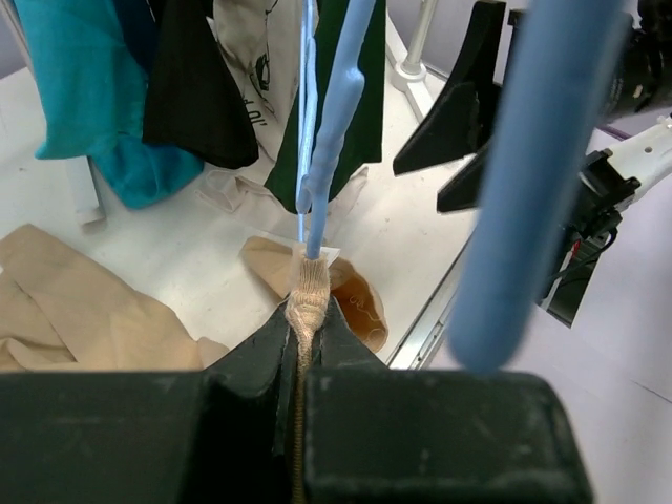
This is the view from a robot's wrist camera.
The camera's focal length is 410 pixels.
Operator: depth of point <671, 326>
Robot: around 557 mm
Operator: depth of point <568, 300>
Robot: around 557 mm
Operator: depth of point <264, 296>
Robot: around 502 mm
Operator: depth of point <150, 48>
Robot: around 375 mm
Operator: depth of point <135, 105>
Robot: around 368 mm
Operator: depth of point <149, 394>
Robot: around 34 mm
